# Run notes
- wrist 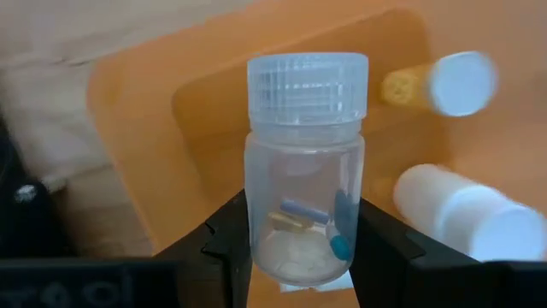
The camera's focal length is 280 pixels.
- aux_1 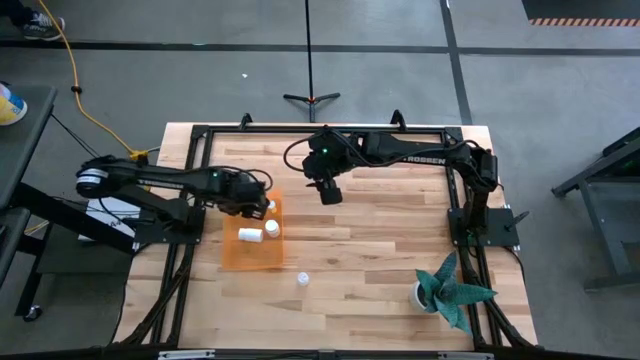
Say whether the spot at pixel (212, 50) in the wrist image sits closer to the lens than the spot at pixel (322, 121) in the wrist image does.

No.

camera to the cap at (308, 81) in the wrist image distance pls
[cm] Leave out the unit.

6.9

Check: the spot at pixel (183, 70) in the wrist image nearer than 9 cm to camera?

No.

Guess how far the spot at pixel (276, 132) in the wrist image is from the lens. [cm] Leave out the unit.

7.3

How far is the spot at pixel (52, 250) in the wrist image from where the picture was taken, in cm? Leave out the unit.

16.6

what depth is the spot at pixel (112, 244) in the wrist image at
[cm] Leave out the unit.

19.0

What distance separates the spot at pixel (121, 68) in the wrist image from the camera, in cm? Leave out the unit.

16.6

